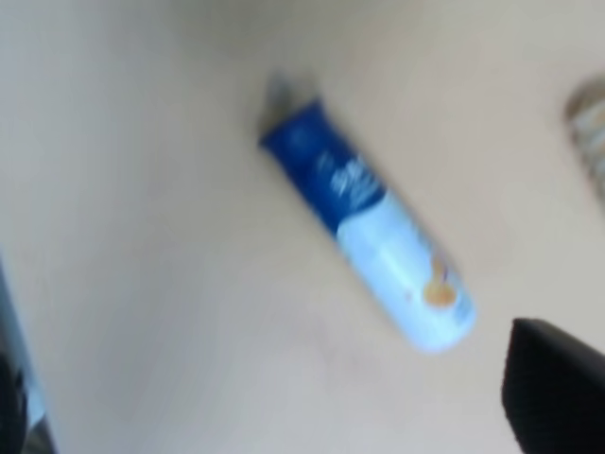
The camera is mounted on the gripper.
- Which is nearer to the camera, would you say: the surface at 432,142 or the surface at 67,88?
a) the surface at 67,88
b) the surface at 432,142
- a
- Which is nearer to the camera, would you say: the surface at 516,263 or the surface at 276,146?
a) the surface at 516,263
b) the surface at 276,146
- b
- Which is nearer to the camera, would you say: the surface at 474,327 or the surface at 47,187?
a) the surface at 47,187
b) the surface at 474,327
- a
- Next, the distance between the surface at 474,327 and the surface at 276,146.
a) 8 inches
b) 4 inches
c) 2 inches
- a
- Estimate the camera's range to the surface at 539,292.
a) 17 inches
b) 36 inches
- a
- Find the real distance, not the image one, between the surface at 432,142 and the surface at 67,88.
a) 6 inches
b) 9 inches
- b
